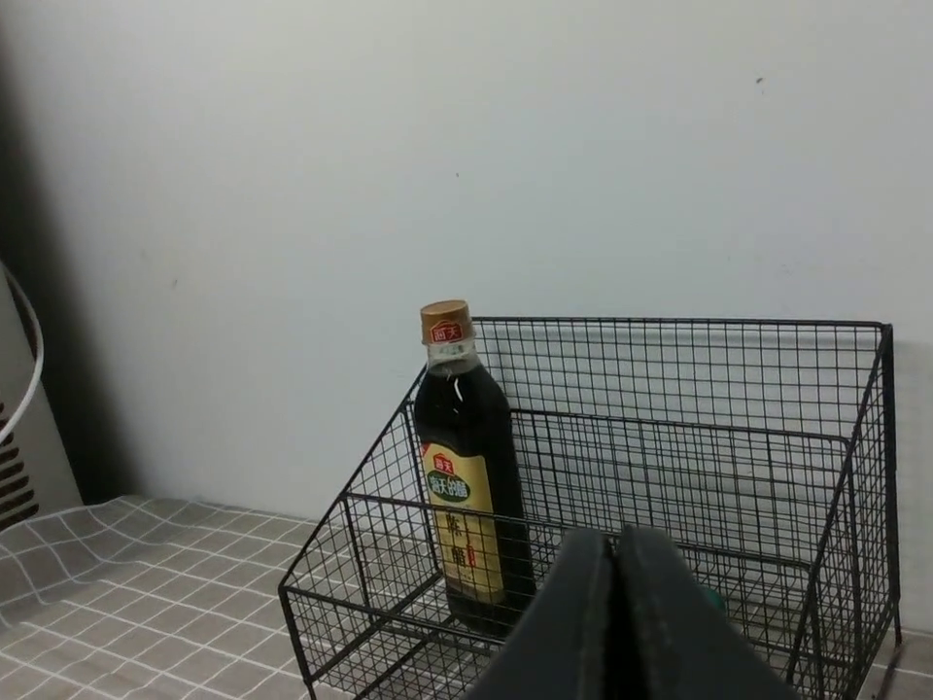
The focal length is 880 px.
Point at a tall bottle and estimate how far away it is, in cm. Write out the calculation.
Location: (462, 411)
Edge pixels: (425, 477), (516, 460)
Apparent size = sqrt((516 - 425)^2 + (477 - 460)^2) = 93 px
Actual size ≈ 6.4 cm
Distance = focal length * actual size / apparent size = 880 * 6.4 / 93 = 60.6 cm
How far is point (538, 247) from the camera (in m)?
0.626
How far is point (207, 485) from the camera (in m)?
0.934
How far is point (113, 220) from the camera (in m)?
0.844
